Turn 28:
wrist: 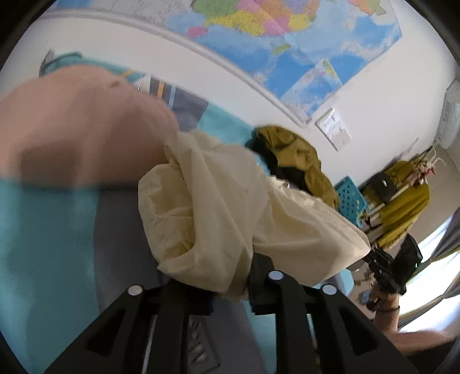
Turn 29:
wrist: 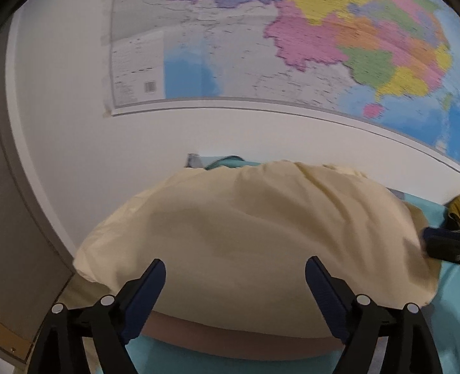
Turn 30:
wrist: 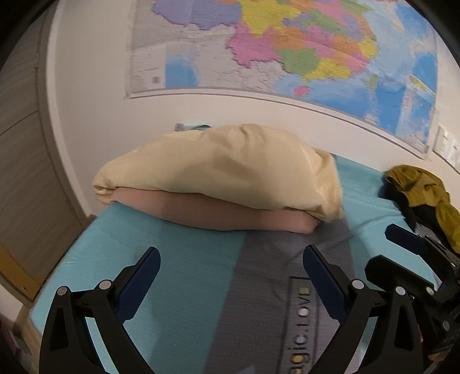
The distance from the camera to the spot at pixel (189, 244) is 21 cm.
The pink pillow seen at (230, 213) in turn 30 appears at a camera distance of 22 cm.
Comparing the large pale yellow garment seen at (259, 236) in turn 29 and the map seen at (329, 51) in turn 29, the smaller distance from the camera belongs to the large pale yellow garment.
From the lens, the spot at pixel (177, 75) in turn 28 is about 30 cm away.
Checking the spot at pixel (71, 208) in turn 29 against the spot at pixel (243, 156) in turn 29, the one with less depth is the spot at pixel (243, 156) in turn 29.
